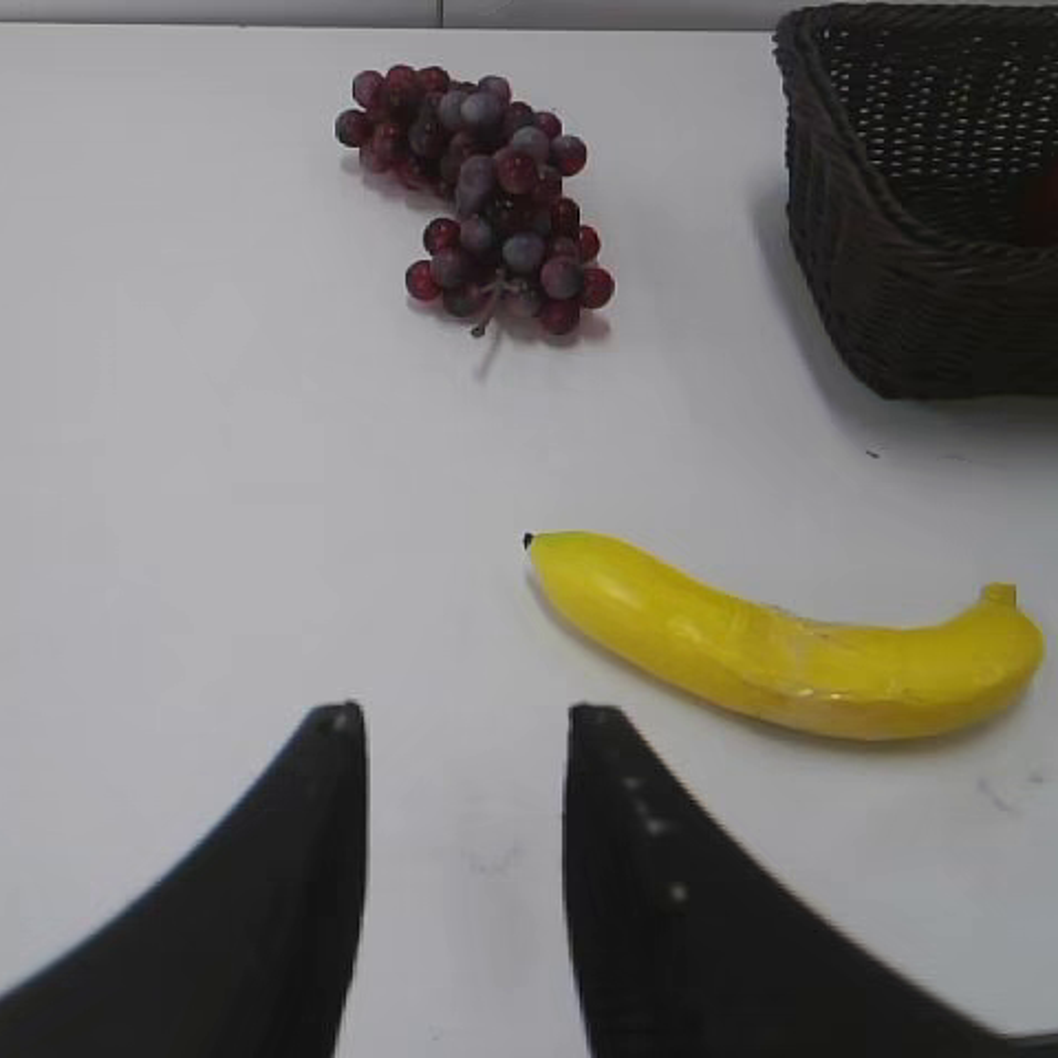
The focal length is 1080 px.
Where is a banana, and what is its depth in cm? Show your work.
Pixel: (794, 649)
Edge pixels: (556, 616), (1033, 674)
Size in pixels = sqrt((1033 - 556)^2 + (674 - 616)^2) = 481 px
True size ≈ 14.7 cm
Depth = focal length * true size / size in pixels = 1080 * 14.7 / 481 = 33.0 cm
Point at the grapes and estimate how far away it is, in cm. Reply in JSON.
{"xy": [486, 197], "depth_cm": 43.6}
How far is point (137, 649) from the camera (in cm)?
34.7
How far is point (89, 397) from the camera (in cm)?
41.6
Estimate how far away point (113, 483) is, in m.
0.389
